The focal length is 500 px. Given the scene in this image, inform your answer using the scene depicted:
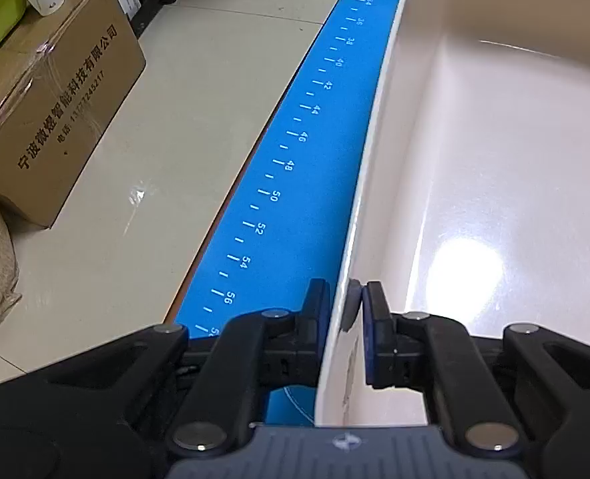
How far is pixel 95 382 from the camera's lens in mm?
73

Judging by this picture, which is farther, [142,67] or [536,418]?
[142,67]

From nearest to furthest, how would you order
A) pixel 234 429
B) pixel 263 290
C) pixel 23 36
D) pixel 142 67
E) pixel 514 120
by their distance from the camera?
pixel 234 429 < pixel 263 290 < pixel 514 120 < pixel 23 36 < pixel 142 67

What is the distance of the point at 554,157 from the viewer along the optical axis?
9.65 inches

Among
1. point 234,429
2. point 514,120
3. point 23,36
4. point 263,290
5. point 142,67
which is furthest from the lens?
point 142,67

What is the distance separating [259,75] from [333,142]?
664mm

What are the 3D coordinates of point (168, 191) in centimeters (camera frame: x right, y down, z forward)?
(-20.4, -7.3, 78.1)

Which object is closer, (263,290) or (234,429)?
(234,429)

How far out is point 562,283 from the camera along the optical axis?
0.218 meters

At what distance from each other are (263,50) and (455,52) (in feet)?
2.204

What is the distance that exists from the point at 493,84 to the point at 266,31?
0.729 m

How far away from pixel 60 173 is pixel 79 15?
0.257 meters

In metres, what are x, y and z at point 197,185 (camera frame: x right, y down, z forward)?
(-0.156, -0.084, 0.782)

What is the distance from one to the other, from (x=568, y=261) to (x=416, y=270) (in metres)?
0.079

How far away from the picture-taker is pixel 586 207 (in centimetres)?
23.2

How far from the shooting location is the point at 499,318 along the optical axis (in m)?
0.216

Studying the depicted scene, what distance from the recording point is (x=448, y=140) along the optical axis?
0.255m

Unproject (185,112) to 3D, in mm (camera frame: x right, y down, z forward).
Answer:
(-195, -218, 841)

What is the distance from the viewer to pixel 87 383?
72 mm

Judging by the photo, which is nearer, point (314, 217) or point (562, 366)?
point (562, 366)

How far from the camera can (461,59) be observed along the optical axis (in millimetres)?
274

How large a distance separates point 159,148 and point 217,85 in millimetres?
158

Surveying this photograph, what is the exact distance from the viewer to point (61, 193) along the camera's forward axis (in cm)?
77.4
